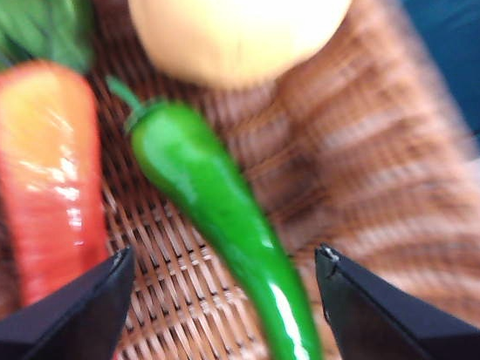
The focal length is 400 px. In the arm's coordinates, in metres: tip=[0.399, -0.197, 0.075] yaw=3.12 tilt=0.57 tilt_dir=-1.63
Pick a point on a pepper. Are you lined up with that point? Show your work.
Pepper: at (217, 218)
Spot straight below the gripper: (224, 259)
Gap right in the image ~ -0.003 m
Gap up in the image ~ 0.016 m
Image right, in the arm's axes = (cos(yaw), sin(yaw)) = (cos(3.12), sin(3.12)) = (-1.000, 0.022)
Image up, in the arm's axes = (-sin(yaw), cos(yaw)) = (-0.022, -1.000)
Move = gap right * image right + gap up * image up = -0.003 * (-1.000, 0.022) + 0.016 * (-0.022, -1.000) = (0.003, -0.016) m
New position = tip + move = (0.399, -0.197) + (0.003, -0.016) = (0.402, -0.213) m
Length of the move = sqrt(0.003**2 + (-0.016)**2) = 0.016 m
Lined up (within 0.02 m)? 0.016 < 0.02, so yes
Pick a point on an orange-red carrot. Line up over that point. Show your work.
Orange-red carrot: at (44, 174)
Spot straight below the gripper: (224, 259)
Gap right in the image ~ -0.070 m
Gap up in the image ~ 0.033 m
Image right, in the arm's axes = (cos(yaw), sin(yaw)) = (cos(3.12), sin(3.12)) = (-1.000, 0.022)
Image up, in the arm's axes = (-sin(yaw), cos(yaw)) = (-0.022, -1.000)
Move = gap right * image right + gap up * image up = -0.070 * (-1.000, 0.022) + 0.033 * (-0.022, -1.000) = (0.069, -0.035) m
New position = tip + move = (0.399, -0.197) + (0.069, -0.035) = (0.468, -0.232) m
Length of the move = sqrt(0.069**2 + (-0.035)**2) = 0.077 m
Lined up before moving (within 0.02 m)? 0.077 >= 0.02, so no
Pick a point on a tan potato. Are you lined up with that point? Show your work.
Tan potato: at (241, 16)
Spot straight below the gripper: (224, 259)
Gap right in the image ~ 0.005 m
Gap up in the image ~ 0.084 m
Image right, in the arm's axes = (cos(yaw), sin(yaw)) = (cos(3.12), sin(3.12)) = (-1.000, 0.022)
Image up, in the arm's axes = (-sin(yaw), cos(yaw)) = (-0.022, -1.000)
Move = gap right * image right + gap up * image up = 0.005 * (-1.000, 0.022) + 0.084 * (-0.022, -1.000) = (-0.007, -0.084) m
New position = tip + move = (0.399, -0.197) + (-0.007, -0.084) = (0.392, -0.281) m
Length of the move = sqrt((-0.007)**2 + (-0.084)**2) = 0.084 m
Lined up (within 0.02 m)? 0.084 >= 0.02, so no
